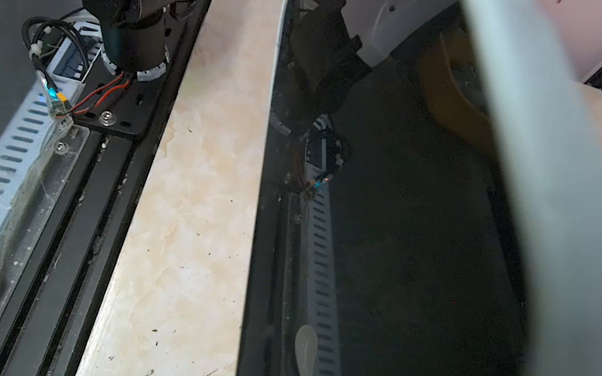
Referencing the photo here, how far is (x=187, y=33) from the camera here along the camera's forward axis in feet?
1.638

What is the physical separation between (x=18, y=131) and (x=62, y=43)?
0.407 ft

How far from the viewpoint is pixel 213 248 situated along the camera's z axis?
0.353 meters

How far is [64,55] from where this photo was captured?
426 mm

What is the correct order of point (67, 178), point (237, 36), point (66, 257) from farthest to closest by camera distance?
point (237, 36) > point (67, 178) > point (66, 257)

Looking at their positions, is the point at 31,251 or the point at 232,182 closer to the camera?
the point at 31,251

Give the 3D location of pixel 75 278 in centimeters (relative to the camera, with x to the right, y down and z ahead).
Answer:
(-18.8, 7.1, 30.8)

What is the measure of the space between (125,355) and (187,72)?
30.7 cm

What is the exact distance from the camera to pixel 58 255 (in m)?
0.321

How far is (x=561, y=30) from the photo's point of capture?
0.710 metres

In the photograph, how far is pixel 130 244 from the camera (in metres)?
0.335

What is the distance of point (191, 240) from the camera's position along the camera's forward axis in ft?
1.156

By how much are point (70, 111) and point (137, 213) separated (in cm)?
12.1

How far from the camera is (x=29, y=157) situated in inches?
13.80

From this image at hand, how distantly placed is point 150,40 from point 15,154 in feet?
0.537

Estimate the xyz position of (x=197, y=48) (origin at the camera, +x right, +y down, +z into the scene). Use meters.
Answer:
(-0.131, -0.162, 0.490)

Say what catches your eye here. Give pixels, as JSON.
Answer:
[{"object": "black screen", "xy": [383, 274]}]

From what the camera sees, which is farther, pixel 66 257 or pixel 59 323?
pixel 66 257
